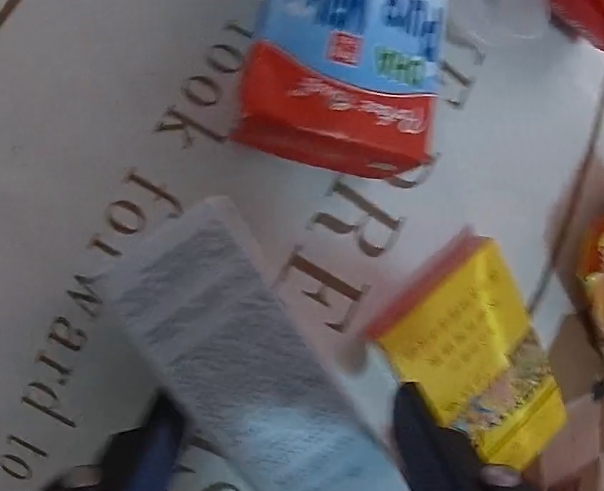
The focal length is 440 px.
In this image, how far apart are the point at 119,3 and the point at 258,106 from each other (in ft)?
0.184

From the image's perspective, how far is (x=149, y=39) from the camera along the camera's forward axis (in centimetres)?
10.6

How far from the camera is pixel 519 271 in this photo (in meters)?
0.143

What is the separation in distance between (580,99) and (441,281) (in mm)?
101

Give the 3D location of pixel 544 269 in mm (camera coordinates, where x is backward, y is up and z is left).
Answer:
(-145, -8, -90)

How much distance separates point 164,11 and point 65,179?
0.177 ft

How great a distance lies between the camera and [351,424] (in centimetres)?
11.7

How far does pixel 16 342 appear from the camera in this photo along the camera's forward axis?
0.337 feet

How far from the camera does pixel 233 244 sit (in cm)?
10.7

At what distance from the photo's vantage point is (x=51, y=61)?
99 mm

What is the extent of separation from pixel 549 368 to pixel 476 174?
0.268 ft

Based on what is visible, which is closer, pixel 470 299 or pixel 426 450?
pixel 426 450

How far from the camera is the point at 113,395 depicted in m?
0.112

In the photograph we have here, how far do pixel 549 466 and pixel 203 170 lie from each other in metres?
0.186

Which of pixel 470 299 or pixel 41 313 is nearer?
pixel 41 313

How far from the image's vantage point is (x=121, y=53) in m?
0.104

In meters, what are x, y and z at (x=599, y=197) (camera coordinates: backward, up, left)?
(-0.153, 0.022, -0.125)

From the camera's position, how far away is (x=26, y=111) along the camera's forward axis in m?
0.099

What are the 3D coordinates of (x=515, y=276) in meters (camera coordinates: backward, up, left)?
(-0.142, -0.010, -0.075)

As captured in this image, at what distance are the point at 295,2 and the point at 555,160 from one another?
110mm

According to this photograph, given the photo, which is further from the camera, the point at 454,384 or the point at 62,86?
the point at 454,384
